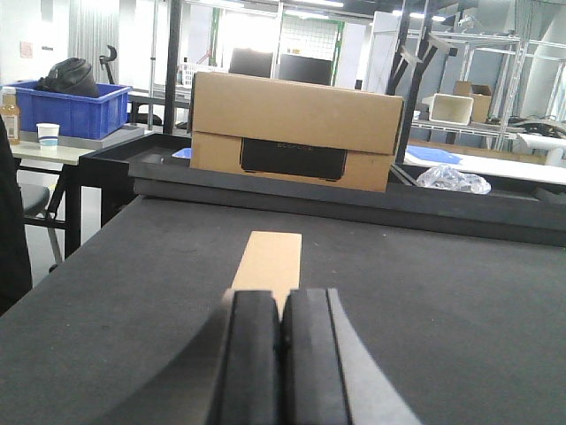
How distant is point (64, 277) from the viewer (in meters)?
0.631

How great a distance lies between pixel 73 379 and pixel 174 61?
1836mm

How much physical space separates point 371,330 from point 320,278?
0.489ft

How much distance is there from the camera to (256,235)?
16.72 inches

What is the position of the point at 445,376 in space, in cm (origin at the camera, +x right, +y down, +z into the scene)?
(20.3, 21.1, 51.1)

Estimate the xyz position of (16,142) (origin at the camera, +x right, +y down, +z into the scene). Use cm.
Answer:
(-88.0, -18.3, 153.7)

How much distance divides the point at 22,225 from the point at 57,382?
0.781m

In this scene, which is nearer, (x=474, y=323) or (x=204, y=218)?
(x=474, y=323)

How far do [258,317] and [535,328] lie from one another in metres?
0.691

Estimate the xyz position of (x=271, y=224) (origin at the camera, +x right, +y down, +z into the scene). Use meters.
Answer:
(0.002, 0.064, 0.939)

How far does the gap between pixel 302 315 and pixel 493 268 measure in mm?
871

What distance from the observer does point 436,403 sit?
0.466 meters

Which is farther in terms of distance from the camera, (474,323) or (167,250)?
(167,250)

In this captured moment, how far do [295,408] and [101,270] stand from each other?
644 mm

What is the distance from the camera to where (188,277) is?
666 mm

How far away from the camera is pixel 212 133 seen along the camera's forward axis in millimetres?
997

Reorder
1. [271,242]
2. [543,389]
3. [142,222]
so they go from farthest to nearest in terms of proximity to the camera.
[142,222]
[543,389]
[271,242]

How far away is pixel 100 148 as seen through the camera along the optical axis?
163.9cm

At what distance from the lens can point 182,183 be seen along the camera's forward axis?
100.5 centimetres

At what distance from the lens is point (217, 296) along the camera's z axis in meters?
0.623

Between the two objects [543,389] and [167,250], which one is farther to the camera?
[167,250]

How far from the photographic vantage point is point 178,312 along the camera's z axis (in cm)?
56.9

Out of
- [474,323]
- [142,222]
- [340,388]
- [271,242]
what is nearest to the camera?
[340,388]
